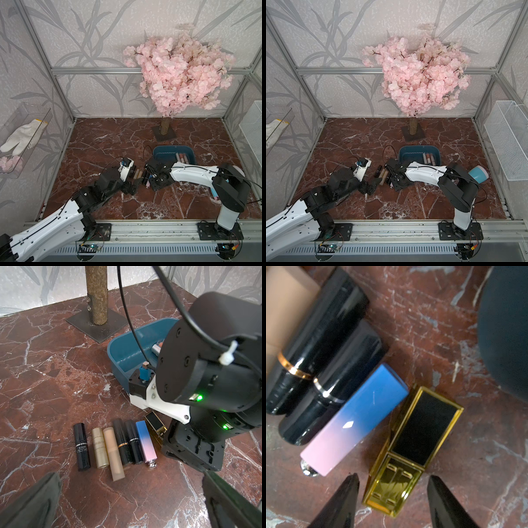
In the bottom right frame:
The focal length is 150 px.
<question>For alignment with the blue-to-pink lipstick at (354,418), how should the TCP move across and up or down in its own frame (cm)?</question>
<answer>left by 2.0, up by 4.4</answer>
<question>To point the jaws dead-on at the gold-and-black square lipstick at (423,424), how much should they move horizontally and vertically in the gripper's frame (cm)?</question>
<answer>right by 1.5, up by 4.4</answer>
